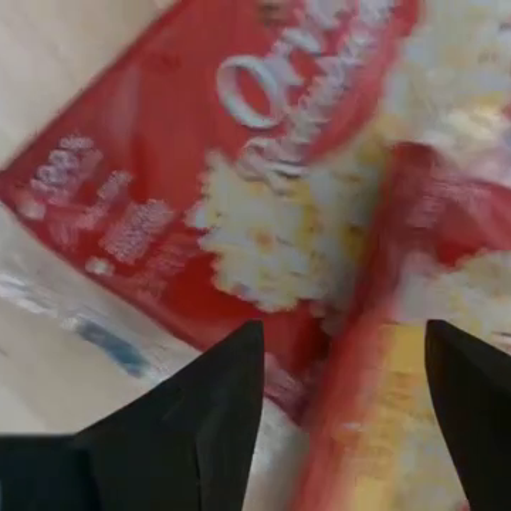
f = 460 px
1. quick check: gripper to the left of the red packet at pixel [193, 183]?
nope
2. From the camera's view, does the popcorn bag at pixel [506, 222] sit left or right of the gripper?
right
